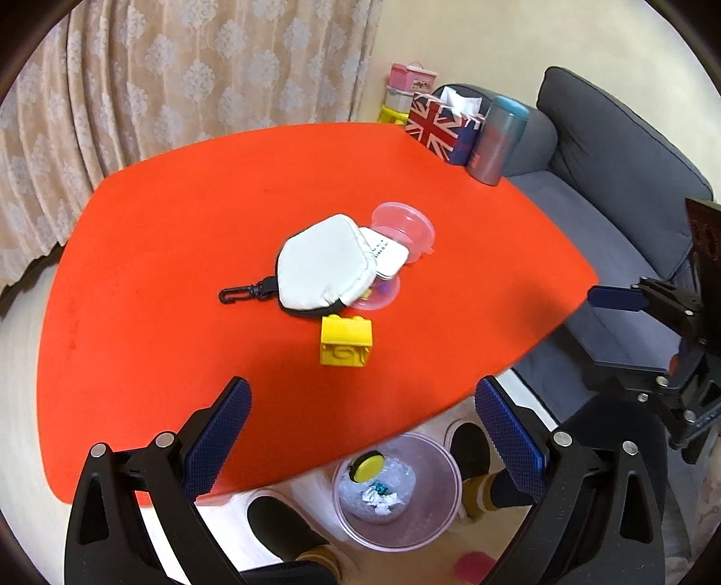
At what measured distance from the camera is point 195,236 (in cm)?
24.0

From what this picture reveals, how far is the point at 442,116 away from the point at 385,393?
46.8cm

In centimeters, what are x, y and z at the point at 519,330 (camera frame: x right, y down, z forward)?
(15.0, 2.4, 23.7)

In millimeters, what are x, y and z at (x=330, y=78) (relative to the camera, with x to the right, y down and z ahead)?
(-158, -1079, 986)

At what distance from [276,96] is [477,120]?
96.9cm

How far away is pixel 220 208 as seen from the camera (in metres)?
0.271

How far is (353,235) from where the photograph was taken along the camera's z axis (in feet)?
0.649

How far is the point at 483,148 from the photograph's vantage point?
1.235ft

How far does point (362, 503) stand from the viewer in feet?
1.536

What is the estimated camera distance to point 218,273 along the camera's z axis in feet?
0.719

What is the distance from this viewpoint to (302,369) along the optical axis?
0.184 meters

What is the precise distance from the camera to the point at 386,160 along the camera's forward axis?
39.8cm

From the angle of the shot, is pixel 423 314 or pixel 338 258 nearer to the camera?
pixel 338 258

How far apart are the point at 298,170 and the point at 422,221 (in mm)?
213

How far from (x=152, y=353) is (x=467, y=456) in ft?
2.048

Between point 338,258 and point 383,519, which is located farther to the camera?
point 383,519

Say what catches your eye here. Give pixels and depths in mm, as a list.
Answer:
- red table [180, 270]: 214 mm
- white box [388, 252]: 220 mm
- yellow block [346, 340]: 168 mm
- tissue box [444, 126]: 402 mm
- white pouch [325, 266]: 194 mm

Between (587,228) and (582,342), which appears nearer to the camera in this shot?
(582,342)
